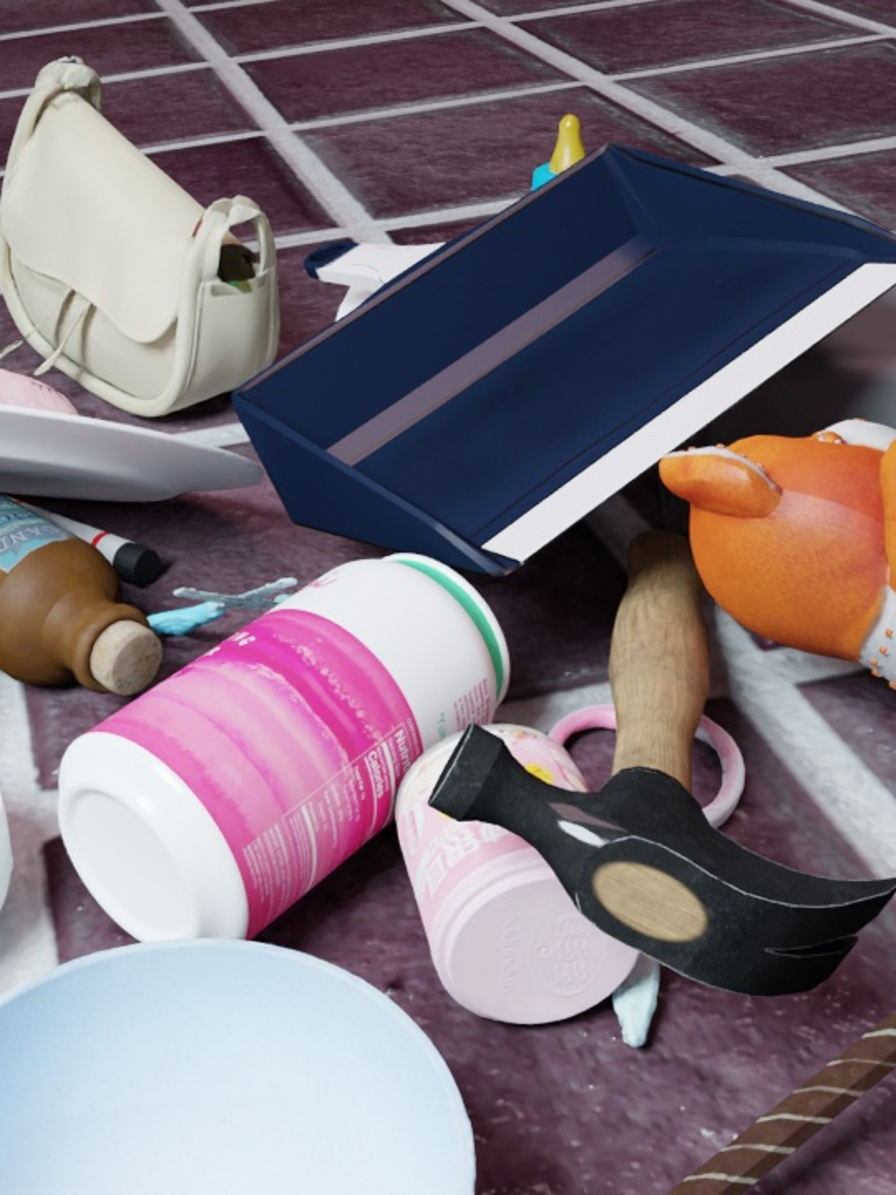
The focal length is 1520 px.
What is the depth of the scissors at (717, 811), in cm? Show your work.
Opposite edges: (567, 714), (642, 1046)
Physical size parallel to the image plane: about 11.9 cm
Size in pixels = sqrt((642 - 567)^2 + (1046 - 714)^2) = 340 px
Depth = focal length * physical size / size in pixels = 1520 * 11.9 / 340 = 53.2 cm
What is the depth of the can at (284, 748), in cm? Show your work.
Opposite edges: (88, 890), (494, 614)
Physical size parallel to the image plane: about 17.6 cm
Size in pixels = sqrt((494 - 88)^2 + (890 - 614)^2) = 491 px
Depth = focal length * physical size / size in pixels = 1520 * 17.6 / 491 = 54.5 cm
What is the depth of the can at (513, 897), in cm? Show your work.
Opposite edges: (460, 734), (548, 1023)
Physical size parallel to the image plane: about 9.8 cm
Size in pixels = sqrt((548 - 460)^2 + (1023 - 734)^2) = 302 px
Depth = focal length * physical size / size in pixels = 1520 * 9.8 / 302 = 49.3 cm
